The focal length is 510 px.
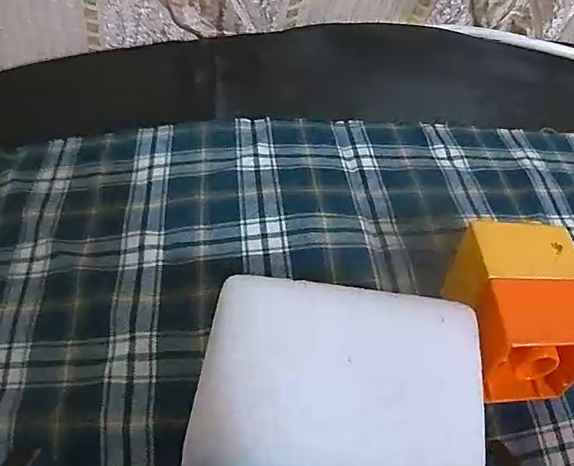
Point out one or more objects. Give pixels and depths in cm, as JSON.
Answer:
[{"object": "white block", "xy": [336, 397], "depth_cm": 9.5}, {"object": "toy brick", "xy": [531, 310], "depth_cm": 11.0}]

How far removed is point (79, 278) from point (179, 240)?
0.034 metres

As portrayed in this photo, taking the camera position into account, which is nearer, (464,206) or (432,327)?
(432,327)

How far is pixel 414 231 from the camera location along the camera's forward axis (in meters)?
0.166

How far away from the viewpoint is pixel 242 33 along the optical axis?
248mm

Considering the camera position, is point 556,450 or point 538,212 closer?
point 556,450

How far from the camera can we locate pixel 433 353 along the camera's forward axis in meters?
0.102

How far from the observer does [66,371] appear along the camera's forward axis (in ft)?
0.413

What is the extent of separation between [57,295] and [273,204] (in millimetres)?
75

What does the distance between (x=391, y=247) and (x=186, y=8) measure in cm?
16.0

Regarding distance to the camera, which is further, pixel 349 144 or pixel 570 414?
pixel 349 144

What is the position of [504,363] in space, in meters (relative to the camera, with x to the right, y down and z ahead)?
(0.053, 0.030, 0.112)

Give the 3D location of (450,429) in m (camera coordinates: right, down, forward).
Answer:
(0.033, 0.038, 0.092)

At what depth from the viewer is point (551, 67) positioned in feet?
0.817

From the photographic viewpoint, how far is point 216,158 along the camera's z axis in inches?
7.32

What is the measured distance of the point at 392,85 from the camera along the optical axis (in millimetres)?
225

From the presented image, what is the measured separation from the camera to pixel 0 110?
20.9 centimetres

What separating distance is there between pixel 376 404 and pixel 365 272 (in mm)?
62
